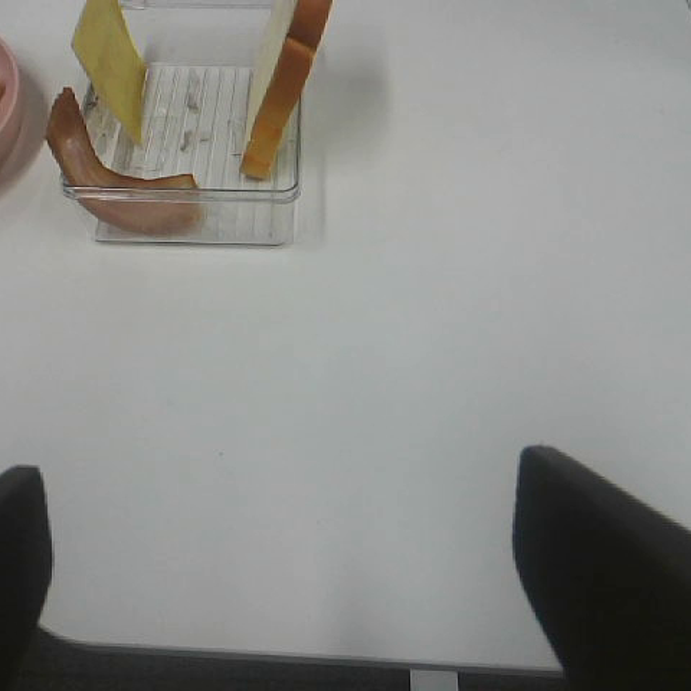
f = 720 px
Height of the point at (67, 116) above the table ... 7.0 cm
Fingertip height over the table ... 21.3 cm
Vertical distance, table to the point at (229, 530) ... 0.0 cm
